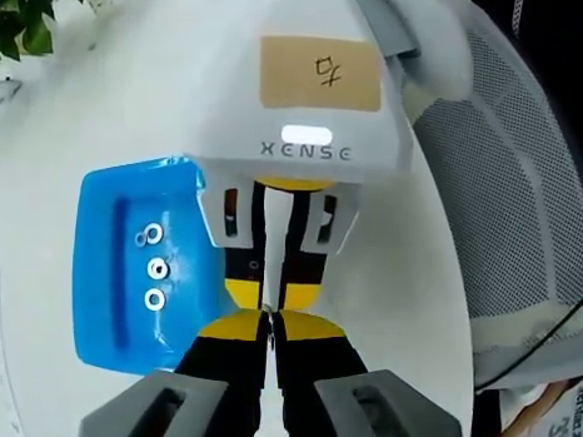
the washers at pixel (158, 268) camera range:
8 inches
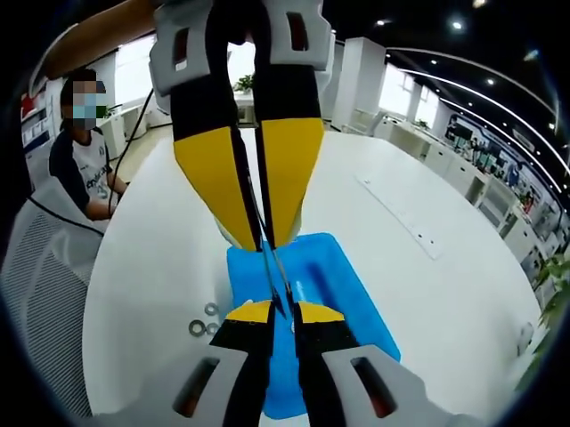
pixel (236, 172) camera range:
2 inches
